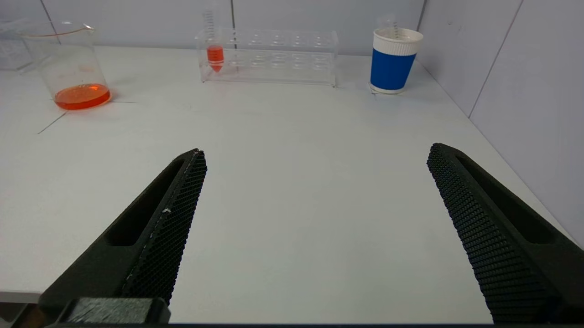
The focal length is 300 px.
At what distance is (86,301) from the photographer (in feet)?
0.200

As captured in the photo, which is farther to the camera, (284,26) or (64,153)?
(284,26)

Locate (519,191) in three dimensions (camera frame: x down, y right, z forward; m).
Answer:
(0.025, 0.247, 0.322)

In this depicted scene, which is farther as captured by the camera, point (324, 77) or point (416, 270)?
point (324, 77)

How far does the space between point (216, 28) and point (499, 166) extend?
1.781ft

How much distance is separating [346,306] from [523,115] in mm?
304

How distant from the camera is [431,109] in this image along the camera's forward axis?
18.36 inches

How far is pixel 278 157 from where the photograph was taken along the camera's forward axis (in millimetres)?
355

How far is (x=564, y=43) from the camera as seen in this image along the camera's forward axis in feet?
0.949

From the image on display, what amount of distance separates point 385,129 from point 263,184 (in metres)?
0.200

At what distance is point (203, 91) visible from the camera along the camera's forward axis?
0.491m

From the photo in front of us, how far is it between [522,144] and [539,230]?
0.329m

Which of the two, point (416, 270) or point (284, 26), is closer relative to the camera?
point (416, 270)

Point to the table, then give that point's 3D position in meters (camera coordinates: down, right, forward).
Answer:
(292, 182), at (0.016, -0.002, 0.322)

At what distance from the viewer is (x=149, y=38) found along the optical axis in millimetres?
661

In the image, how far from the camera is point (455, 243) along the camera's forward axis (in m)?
0.262

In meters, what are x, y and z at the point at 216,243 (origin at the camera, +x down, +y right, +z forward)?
(0.066, -0.067, 0.256)

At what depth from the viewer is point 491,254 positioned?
0.274 ft
